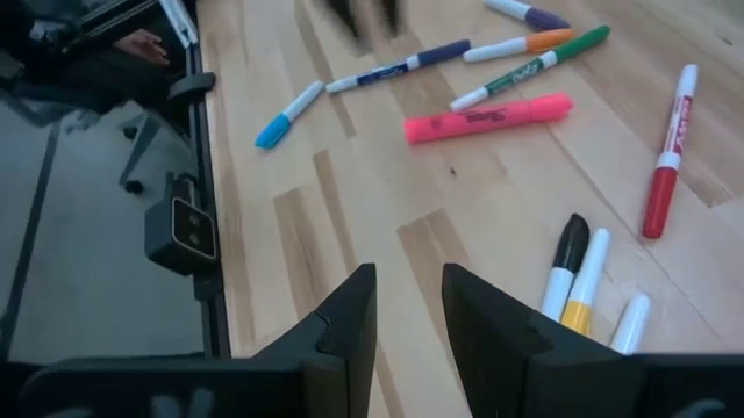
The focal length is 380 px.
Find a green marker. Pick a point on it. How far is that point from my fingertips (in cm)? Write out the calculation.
Where the fingertips would meet: at (408, 274), depth ≈ 10.9 cm
Green marker: at (574, 47), depth ≈ 29.5 cm
Forward = object depth − fingertip depth = 29.5 − 10.9 = 18.6 cm
Right of the fingertips ≈ 14.9 cm
Down from the fingertips ≈ -14.7 cm
Total distance = √(forward² + right² + down²) = √(18.6² + 14.9² + (-14.7)²) = 28.0 cm
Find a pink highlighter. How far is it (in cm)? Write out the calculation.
Position in the image: (486, 117)
Edge pixels: (404, 132), (573, 104)
Span in the image = √((573 − 404)² + (132 − 104)²) = 171 px
Actual span ≈ 12.2 cm
Distance from the camera = focal length × actual span ÷ span in the image = 380 × 12.2 ÷ 171 = 27.1 cm
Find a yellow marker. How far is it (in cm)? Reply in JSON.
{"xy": [577, 314], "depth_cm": 20.7}
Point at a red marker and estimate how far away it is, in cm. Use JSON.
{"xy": [670, 158], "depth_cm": 23.2}
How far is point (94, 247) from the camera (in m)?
1.514
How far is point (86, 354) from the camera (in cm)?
128.3
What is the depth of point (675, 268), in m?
0.212
